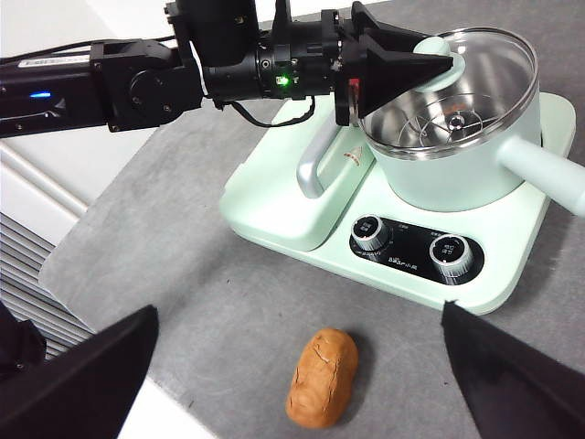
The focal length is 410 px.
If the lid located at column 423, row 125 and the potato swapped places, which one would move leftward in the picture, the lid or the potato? The lid.
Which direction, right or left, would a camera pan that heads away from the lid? Left.
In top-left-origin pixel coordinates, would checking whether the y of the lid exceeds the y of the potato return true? No.
